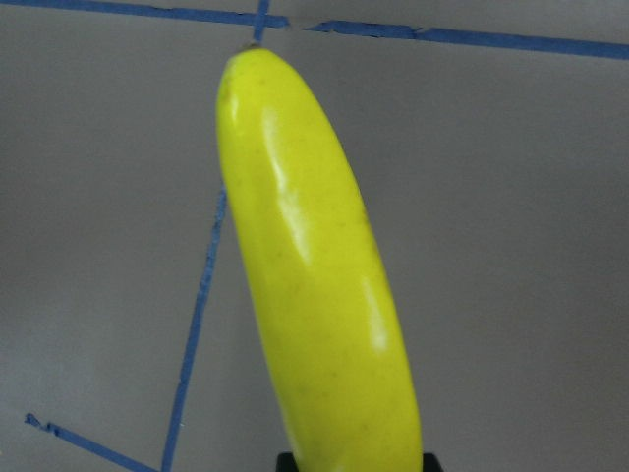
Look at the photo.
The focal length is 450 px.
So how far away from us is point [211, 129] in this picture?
Approximately 38.8 cm.
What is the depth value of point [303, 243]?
Approximately 12.2 cm.
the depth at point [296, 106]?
Approximately 13.5 cm.
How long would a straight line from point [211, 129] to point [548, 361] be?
Approximately 31.3 cm.
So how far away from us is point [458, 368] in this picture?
Approximately 32.3 cm.
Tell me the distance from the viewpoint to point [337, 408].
Approximately 11.8 cm.
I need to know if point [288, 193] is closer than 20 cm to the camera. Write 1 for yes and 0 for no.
1
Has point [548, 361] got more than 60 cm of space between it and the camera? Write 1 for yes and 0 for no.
0
